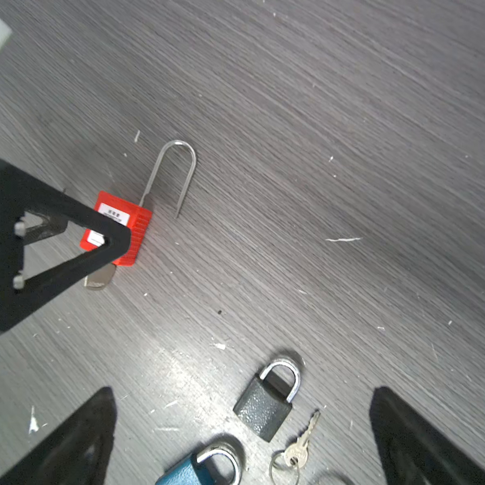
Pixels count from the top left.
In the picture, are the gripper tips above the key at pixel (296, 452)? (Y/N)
Y.
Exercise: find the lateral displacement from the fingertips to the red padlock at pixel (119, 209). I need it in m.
Something like 0.093m to the left.
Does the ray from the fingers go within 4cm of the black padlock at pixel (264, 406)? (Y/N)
N
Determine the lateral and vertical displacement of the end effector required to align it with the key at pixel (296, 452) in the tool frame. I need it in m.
It's 0.036m to the right and 0.118m down.
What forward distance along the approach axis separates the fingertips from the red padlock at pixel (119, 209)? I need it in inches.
5.2in forward.
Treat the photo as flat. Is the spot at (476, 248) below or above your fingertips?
The spot at (476, 248) appears above the fingertips in the photo.
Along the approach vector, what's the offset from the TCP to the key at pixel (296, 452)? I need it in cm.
4.6cm along the approach axis.
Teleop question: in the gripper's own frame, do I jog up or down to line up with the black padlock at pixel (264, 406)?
Shift down.
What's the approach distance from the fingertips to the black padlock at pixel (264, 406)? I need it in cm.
Close to 5.8cm.
